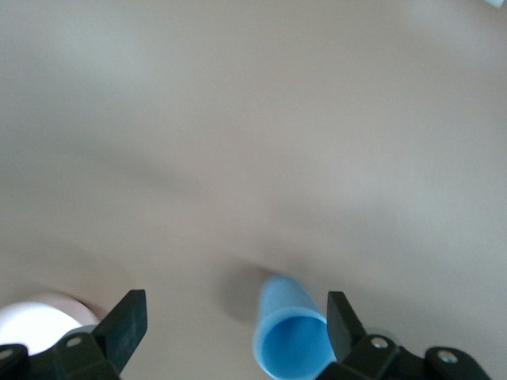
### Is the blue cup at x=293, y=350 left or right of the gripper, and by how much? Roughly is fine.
5 centimetres right

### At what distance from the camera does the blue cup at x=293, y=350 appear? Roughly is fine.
34 centimetres

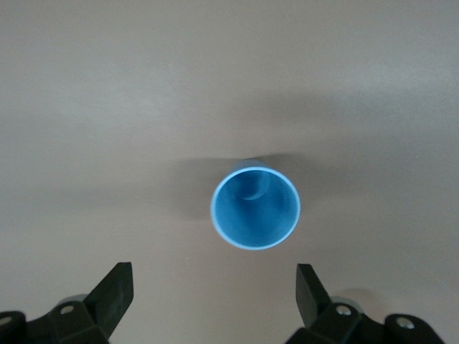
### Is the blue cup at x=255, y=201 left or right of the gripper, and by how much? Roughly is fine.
4 centimetres right

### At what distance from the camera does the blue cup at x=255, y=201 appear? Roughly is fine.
36 centimetres

